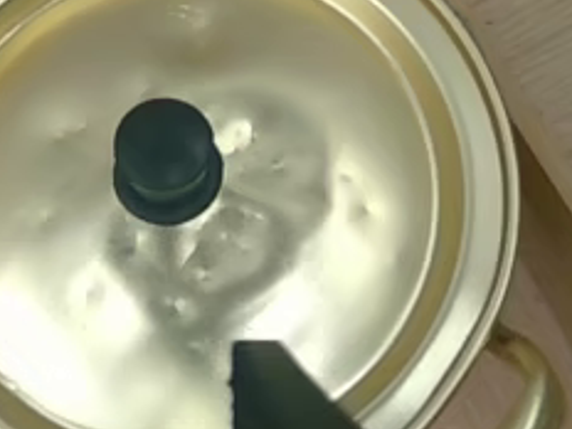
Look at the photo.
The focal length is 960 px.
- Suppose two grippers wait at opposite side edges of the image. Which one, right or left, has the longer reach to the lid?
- right
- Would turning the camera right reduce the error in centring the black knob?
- no
